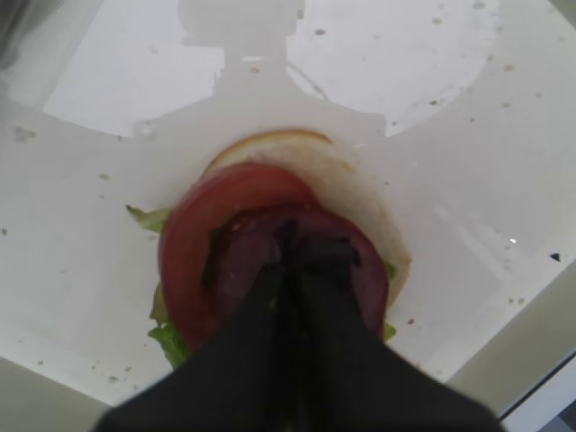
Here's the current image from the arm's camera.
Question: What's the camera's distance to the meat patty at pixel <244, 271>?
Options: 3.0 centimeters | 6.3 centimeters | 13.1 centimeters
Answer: 13.1 centimeters

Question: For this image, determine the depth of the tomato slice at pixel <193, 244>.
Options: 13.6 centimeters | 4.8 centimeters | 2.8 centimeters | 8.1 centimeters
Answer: 13.6 centimeters

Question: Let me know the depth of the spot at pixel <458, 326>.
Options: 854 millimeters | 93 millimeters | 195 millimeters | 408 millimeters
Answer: 195 millimeters

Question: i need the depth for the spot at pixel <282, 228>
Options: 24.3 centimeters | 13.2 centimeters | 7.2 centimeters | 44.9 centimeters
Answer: 13.2 centimeters

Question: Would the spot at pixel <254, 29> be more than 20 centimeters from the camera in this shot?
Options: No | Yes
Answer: No

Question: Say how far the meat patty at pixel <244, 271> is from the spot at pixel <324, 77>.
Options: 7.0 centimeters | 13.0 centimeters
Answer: 7.0 centimeters

